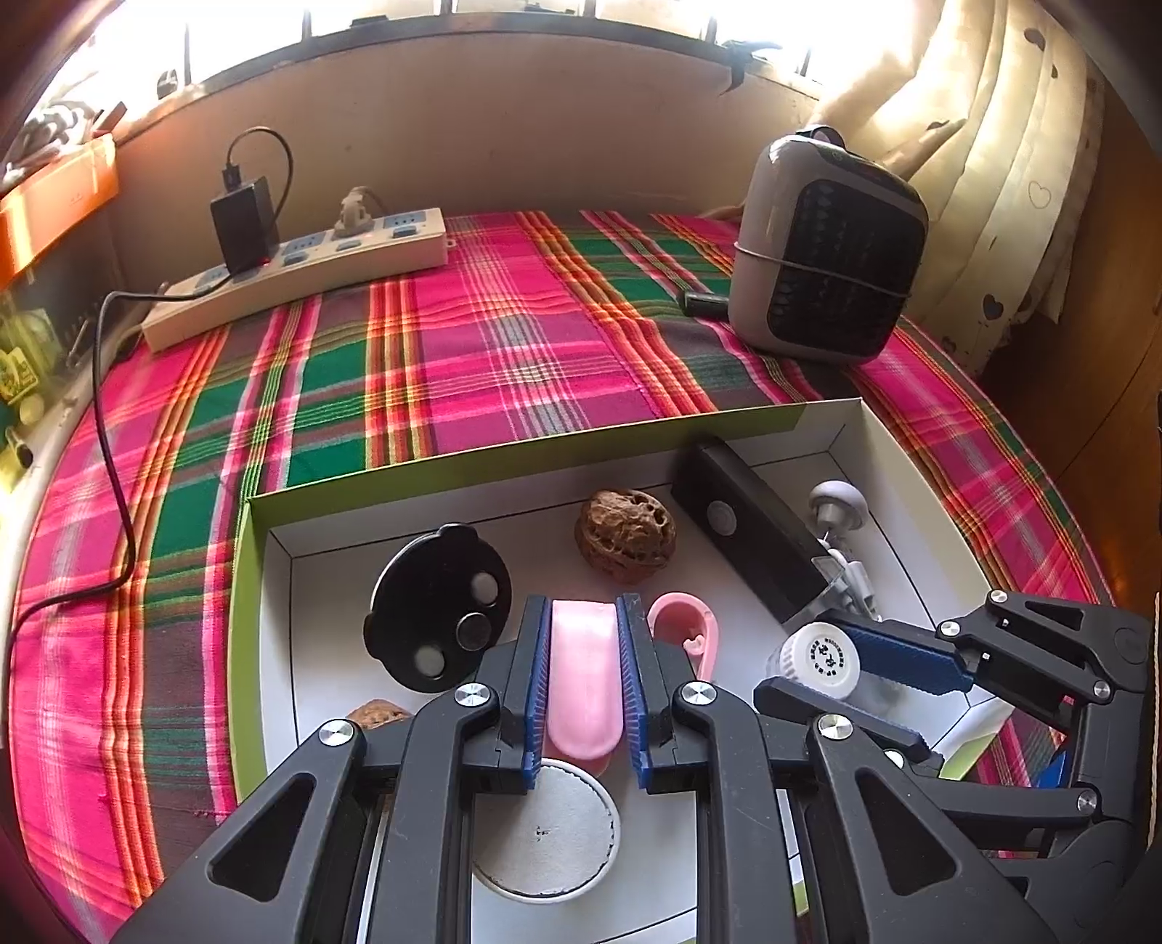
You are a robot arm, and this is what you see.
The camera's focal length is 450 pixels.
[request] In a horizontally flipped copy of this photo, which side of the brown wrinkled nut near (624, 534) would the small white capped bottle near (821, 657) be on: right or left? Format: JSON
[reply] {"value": "left"}
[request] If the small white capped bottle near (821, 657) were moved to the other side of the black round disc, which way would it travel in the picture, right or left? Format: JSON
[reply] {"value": "left"}
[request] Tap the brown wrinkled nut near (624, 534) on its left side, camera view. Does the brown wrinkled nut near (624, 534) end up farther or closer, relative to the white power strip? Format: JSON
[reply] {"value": "farther"}
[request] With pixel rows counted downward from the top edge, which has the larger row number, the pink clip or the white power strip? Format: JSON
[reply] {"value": "the pink clip"}
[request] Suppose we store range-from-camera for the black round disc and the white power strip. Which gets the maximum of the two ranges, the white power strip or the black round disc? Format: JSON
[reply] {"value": "the white power strip"}
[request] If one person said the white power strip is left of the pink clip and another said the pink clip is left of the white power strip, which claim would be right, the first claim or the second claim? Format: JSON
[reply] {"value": "the first claim"}
